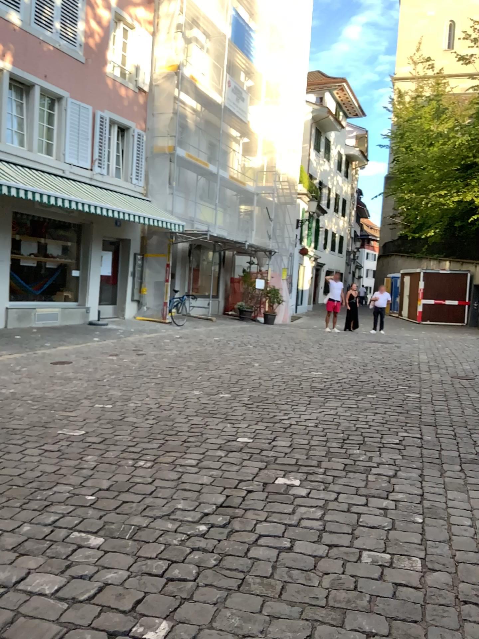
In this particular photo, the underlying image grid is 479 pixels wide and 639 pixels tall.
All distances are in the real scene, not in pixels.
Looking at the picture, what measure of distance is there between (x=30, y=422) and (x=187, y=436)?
4.61 feet

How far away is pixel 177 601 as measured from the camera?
6.74ft

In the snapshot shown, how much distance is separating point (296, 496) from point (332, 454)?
783 mm

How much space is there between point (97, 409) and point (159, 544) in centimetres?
260

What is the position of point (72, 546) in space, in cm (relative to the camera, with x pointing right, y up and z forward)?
(-76, -107, 244)

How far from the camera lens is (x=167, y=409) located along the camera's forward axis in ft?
16.1

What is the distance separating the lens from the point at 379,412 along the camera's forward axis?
4824 millimetres

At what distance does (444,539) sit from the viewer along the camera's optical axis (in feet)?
8.30

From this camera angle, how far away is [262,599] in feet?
6.78

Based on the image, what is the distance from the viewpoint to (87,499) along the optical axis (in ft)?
9.67

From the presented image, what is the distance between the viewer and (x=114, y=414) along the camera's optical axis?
4711 millimetres

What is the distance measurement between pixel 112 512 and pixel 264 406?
238cm

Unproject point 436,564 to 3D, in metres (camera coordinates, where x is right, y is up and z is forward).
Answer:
(0.86, -1.09, 2.31)

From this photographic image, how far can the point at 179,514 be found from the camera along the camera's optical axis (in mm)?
2770

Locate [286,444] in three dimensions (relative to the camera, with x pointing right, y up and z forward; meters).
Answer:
(0.35, -0.97, 3.92)

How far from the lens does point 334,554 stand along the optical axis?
2385 mm

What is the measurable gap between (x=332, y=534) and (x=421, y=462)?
1290mm
